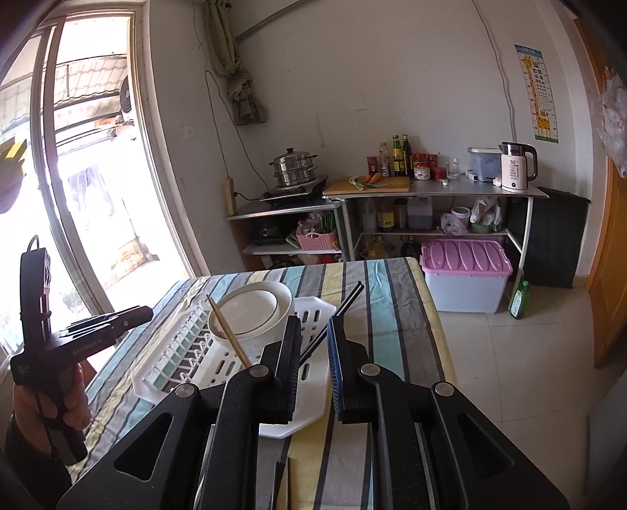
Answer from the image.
From this vantage point, how far off is the spot at (202, 411)? 0.061 meters
How far from the camera would you say the spot at (208, 112) is? 1.184 meters
I'd like to know which is nearer the camera: the spot at (118, 355) or the spot at (370, 87). the spot at (118, 355)
what depth is the spot at (133, 180) at 2.291 meters
Quick one: depth of the spot at (475, 267)? 1.048 meters
Depth of the spot at (109, 263) from the viewer? 2.636 meters
Distance between the spot at (202, 411) and the spot at (208, 112) please 1.612 meters
